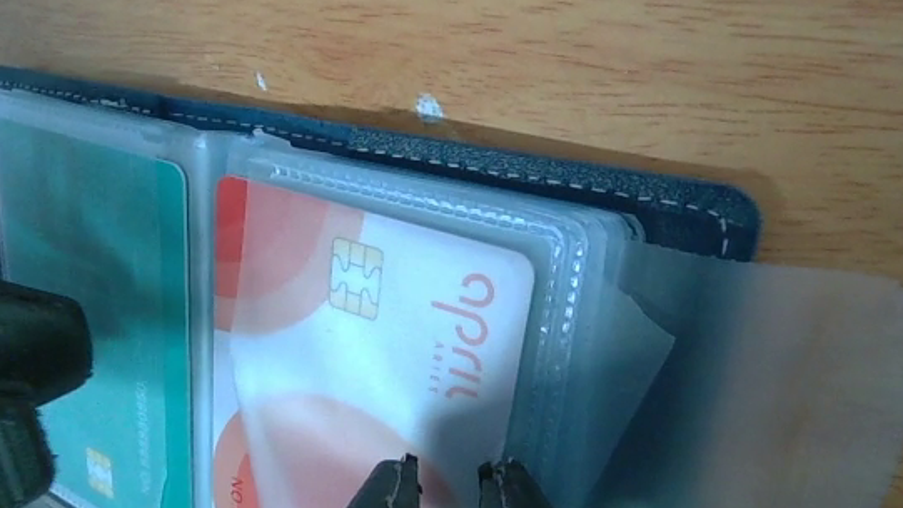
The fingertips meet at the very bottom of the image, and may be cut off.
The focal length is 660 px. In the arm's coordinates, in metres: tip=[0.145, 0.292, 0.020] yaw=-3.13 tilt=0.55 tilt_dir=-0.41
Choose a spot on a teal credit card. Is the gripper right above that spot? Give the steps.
Teal credit card: pixel (92, 216)
Going straight down, the gripper lands at: (453, 491)
Gap right in the image ≈ -0.079 m
Gap up in the image ≈ 0.035 m
Image right, in the arm's axes = (cos(yaw), sin(yaw)) = (cos(-3.13), sin(-3.13)) = (-1.000, -0.012)
Image up, in the arm's axes = (-sin(yaw), cos(yaw)) = (0.012, -1.000)
Move = gap right × image right + gap up × image up = -0.079 × (-1.000, -0.012) + 0.035 × (0.012, -1.000) = (0.079, -0.034) m
New position = tip + move = (0.145, 0.292) + (0.079, -0.034) = (0.224, 0.258) m
Length of the move = √(0.079² + (-0.034)²) = 0.086 m
Lined up (within 0.02 m)? 0.086 ≥ 0.02, so no
